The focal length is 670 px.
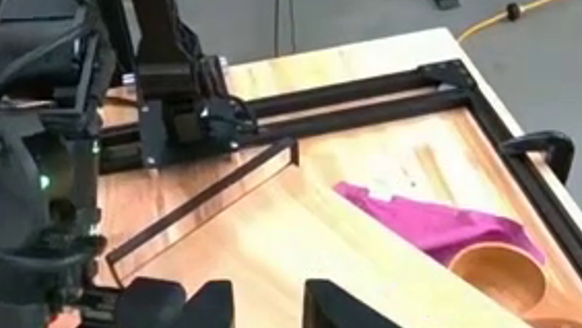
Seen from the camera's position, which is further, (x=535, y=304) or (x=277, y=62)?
(x=277, y=62)

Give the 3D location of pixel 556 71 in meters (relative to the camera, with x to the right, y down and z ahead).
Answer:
(0.880, -0.309, 2.382)

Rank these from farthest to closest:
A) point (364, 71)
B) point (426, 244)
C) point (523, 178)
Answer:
point (364, 71) → point (523, 178) → point (426, 244)

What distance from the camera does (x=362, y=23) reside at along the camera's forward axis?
264.6cm

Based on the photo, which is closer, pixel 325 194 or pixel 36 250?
pixel 36 250

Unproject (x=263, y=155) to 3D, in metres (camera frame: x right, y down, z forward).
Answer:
(-0.027, -0.007, 0.622)

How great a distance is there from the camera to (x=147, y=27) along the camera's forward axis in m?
0.729

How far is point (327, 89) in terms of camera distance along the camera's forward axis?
0.939 m

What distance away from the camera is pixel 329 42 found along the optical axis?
2.562 m

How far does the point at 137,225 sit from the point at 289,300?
1.077 ft

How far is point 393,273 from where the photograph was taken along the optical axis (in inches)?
21.21

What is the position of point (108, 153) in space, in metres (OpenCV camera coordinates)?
(-0.242, -0.014, 0.867)

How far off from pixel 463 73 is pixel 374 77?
4.60 inches

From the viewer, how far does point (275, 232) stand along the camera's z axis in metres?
0.575

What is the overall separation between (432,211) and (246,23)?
6.690 feet

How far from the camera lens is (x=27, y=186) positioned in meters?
0.386

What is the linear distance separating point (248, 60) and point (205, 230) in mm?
1978

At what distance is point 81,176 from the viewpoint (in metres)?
0.413

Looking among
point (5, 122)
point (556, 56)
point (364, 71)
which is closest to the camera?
point (5, 122)

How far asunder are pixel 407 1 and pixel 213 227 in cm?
234.0

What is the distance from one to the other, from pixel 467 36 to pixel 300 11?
64.6 centimetres

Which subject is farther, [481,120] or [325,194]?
[481,120]

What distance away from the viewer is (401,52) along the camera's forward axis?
1.004 meters
